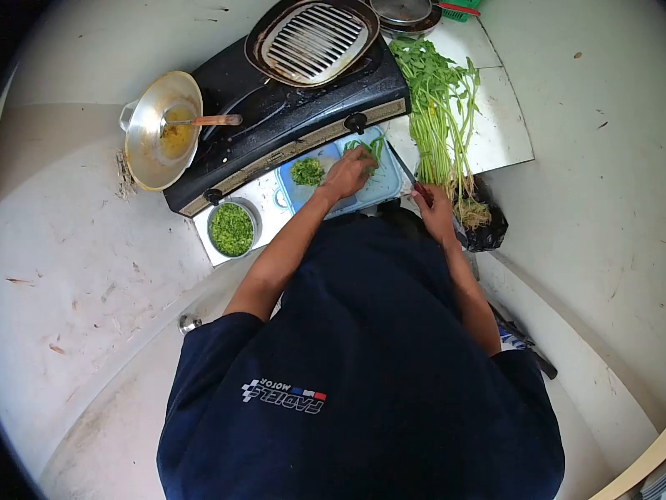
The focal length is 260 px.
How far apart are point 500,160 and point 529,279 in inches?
19.64

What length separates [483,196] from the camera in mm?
1041

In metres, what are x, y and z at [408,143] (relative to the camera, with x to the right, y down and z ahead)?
(0.193, -0.283, 0.616)

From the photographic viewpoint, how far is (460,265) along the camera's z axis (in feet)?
1.54

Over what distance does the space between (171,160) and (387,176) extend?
59.0cm

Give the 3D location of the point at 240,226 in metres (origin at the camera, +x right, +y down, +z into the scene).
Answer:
(-0.263, -0.066, 0.692)

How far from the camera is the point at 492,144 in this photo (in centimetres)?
57.4

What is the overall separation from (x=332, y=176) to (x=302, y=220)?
5.53 inches

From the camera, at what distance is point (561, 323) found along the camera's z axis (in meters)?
0.54

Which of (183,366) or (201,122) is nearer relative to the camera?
(183,366)

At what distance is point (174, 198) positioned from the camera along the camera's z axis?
637mm

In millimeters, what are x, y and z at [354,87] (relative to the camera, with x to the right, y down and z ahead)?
(38, -361, 487)

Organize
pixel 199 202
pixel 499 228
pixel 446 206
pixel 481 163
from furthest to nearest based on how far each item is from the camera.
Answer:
pixel 499 228
pixel 199 202
pixel 481 163
pixel 446 206

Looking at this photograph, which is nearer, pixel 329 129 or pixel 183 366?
pixel 183 366

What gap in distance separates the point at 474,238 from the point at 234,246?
3.142 ft

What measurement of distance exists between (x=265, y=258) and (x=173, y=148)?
0.46m

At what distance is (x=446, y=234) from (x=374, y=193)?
0.23m

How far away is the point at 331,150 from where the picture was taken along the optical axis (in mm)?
638

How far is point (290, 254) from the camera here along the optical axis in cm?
42.9

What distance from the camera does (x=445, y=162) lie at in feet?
1.99

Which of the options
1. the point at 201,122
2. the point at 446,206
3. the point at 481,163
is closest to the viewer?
the point at 201,122

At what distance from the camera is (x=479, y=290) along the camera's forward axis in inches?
17.10

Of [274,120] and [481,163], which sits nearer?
[274,120]
